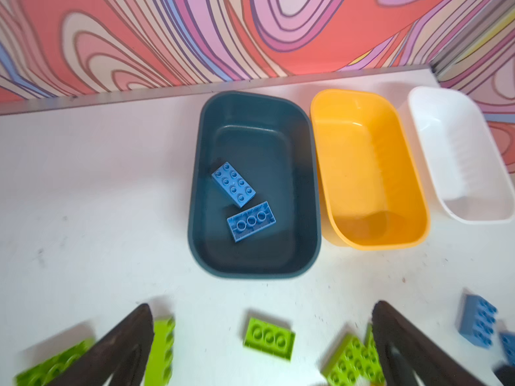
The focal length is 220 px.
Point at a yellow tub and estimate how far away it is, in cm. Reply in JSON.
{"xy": [374, 206], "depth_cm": 38.3}
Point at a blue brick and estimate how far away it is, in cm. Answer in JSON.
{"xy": [479, 311], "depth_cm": 34.2}
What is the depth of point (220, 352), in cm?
27.9
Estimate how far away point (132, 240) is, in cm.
29.8
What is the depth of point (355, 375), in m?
0.280
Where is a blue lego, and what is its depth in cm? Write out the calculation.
Location: (256, 218)
Endpoints: (231, 230), (271, 211)
Size in pixels = √((271 - 231)² + (230 - 211)²) = 44 px
Physical size ≈ 6.3 cm
Depth = focal length × physical size / size in pixels = 220 × 6.3 / 44 = 31.5 cm
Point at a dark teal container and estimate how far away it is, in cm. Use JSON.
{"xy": [254, 128], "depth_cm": 38.1}
